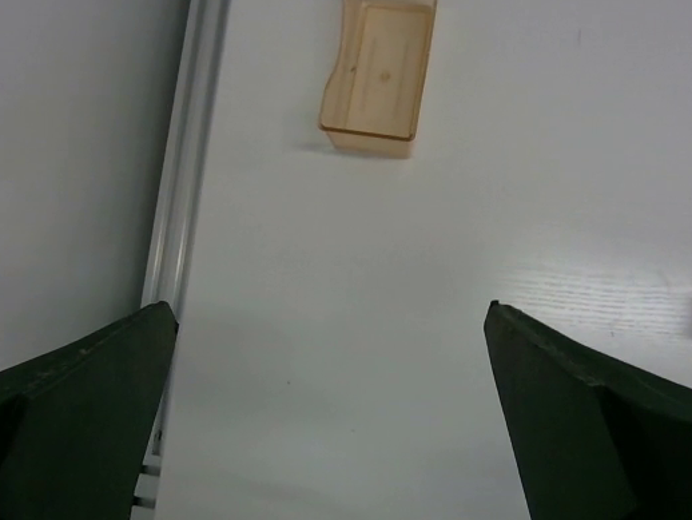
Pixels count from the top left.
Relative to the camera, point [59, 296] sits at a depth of 490 mm.
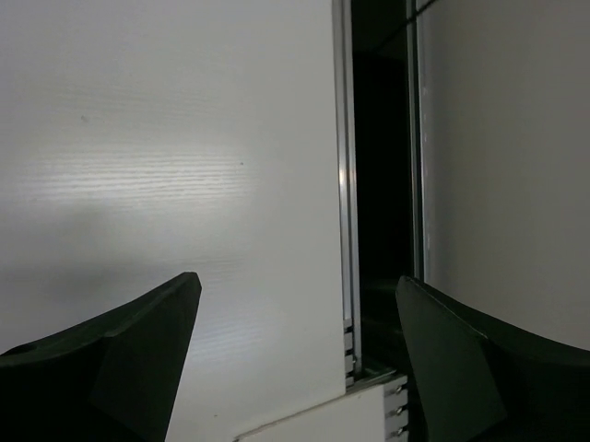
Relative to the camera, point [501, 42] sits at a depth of 461 mm.
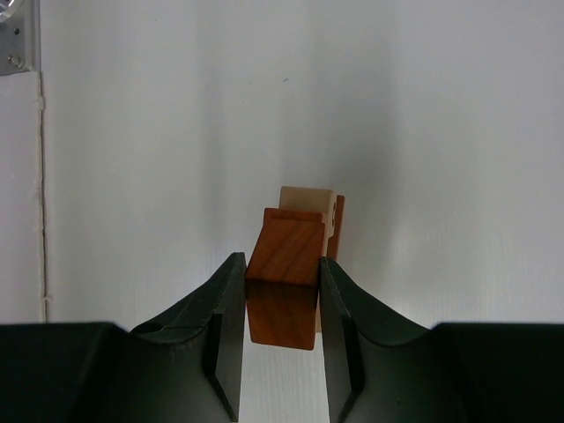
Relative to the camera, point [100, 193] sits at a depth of 331 mm.
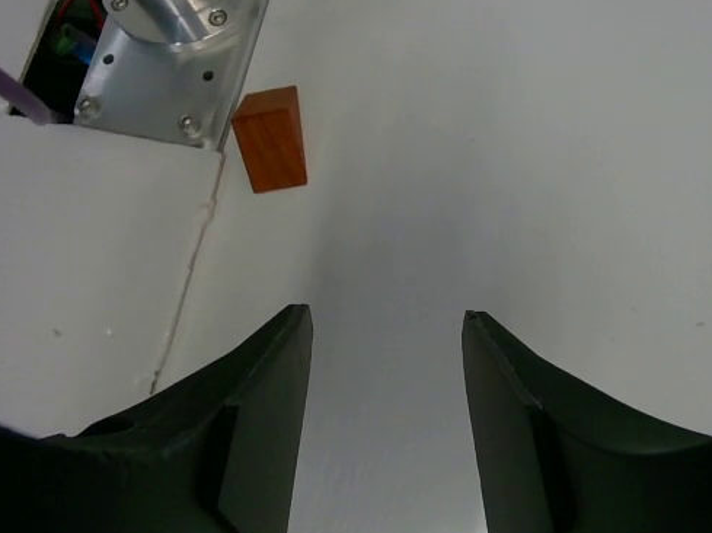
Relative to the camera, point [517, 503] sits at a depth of 90 mm.
